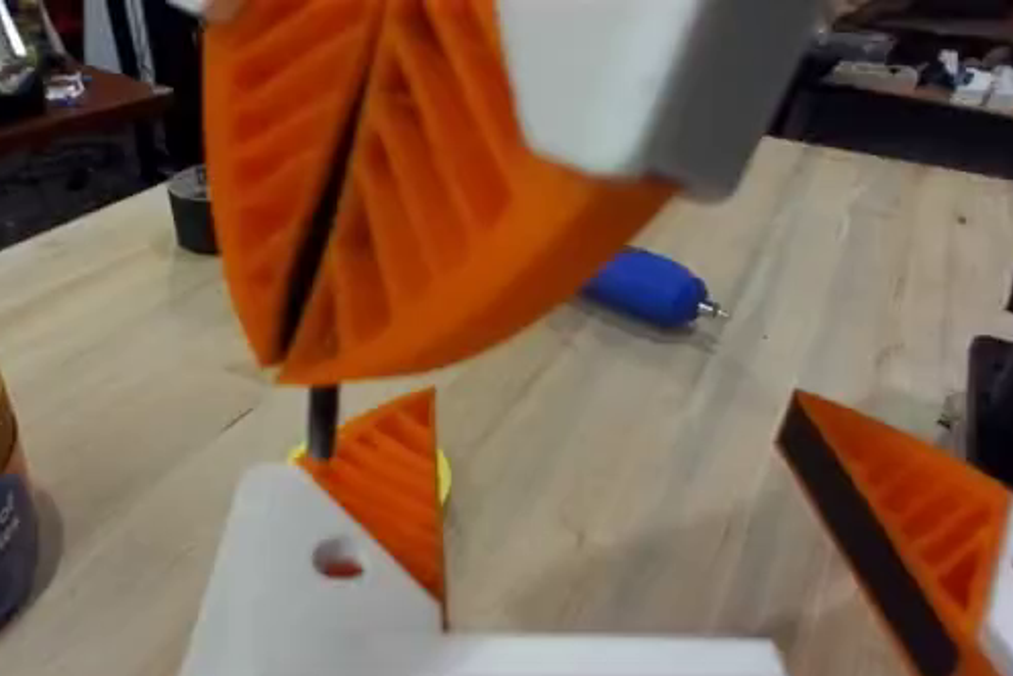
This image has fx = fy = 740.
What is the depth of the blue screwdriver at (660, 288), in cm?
51.2
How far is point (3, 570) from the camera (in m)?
0.312
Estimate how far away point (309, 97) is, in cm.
12.7
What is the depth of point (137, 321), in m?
0.532
